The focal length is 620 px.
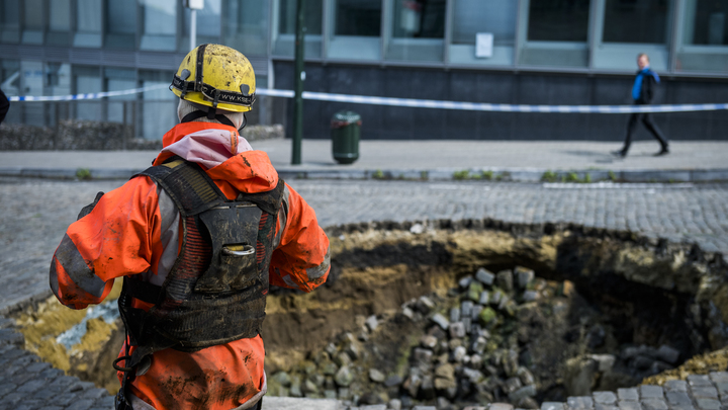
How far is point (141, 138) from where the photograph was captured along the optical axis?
15445 millimetres

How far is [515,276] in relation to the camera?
22.1ft

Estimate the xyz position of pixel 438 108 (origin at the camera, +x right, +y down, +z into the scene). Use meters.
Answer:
(1.94, -2.51, 16.16)

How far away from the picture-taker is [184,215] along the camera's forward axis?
190cm

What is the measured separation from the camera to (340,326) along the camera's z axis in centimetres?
665

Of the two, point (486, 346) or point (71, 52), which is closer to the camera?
point (486, 346)

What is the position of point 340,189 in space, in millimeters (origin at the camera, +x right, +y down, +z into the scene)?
(-368, -235, 9586)

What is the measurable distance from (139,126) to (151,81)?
3.15 meters

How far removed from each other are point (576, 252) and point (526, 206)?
145cm

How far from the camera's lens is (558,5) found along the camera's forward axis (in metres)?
15.7

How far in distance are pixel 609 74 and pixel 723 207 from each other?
26.9 feet

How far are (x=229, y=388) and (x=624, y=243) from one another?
17.8ft

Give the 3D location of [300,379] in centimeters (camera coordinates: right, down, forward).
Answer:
(-63, 173, 616)

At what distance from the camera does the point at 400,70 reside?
53.3 ft

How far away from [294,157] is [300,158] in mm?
251

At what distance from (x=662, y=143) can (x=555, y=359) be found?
8114mm

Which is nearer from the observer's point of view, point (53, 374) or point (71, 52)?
point (53, 374)

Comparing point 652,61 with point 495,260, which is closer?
point 495,260

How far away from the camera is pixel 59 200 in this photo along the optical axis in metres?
8.73

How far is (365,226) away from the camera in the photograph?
23.0 feet

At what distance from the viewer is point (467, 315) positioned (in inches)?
256

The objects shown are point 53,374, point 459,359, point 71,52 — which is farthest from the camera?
point 71,52

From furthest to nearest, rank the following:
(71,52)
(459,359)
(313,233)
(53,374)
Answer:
(71,52) > (459,359) > (53,374) > (313,233)
